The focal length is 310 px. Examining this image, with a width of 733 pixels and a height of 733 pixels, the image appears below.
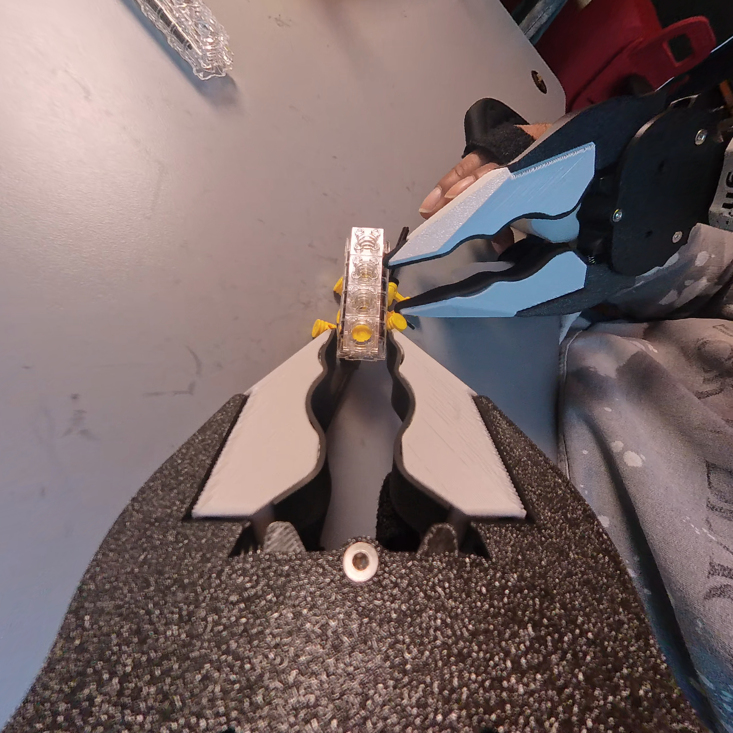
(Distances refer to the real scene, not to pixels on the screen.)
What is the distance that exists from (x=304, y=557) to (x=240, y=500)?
0.021 m

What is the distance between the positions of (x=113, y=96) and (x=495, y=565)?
0.221 m

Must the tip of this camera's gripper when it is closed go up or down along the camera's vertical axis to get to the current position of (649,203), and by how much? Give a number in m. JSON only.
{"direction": "up", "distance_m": 0.065}

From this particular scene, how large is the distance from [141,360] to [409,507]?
0.113 metres

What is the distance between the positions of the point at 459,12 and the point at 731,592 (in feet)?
1.811

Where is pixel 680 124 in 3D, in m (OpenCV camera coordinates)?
(0.138, -0.106, 0.135)

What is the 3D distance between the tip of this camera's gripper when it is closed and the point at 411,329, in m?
0.053

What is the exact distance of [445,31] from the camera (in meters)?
0.321

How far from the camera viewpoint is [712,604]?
0.471ft

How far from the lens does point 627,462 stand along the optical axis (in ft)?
0.630

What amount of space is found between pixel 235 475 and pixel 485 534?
0.055 m

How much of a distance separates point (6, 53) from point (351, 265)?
15.5 centimetres

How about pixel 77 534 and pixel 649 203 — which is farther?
pixel 649 203

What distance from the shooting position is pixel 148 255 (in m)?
0.129

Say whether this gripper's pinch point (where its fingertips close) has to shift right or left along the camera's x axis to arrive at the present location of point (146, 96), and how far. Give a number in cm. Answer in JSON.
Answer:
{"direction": "left", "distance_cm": 10.3}

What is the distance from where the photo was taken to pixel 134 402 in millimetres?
115

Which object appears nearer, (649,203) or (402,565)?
(402,565)

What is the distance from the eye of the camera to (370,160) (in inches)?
8.46

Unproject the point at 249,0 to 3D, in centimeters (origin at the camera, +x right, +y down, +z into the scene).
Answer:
(-7.3, -22.8, 19.1)

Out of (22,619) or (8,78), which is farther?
(8,78)

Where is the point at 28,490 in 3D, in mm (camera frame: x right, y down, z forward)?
(-105, 38, 96)

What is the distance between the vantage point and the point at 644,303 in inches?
11.85

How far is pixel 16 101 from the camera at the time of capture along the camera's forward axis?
0.118 meters

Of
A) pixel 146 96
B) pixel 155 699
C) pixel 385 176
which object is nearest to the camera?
pixel 155 699

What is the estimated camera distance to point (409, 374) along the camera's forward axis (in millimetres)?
105

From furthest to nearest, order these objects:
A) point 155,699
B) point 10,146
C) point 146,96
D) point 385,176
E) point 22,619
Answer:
point 385,176, point 146,96, point 10,146, point 22,619, point 155,699

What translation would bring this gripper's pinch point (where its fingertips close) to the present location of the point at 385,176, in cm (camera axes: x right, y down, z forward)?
(1.3, -12.0, 6.6)
